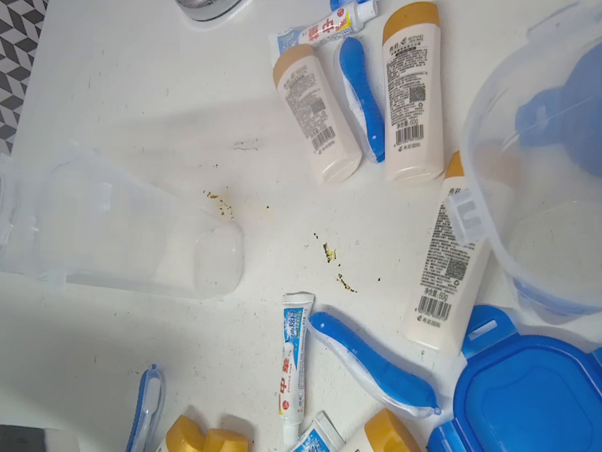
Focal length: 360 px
The true width of the white bottle at [413, 26] is 3.6 cm.
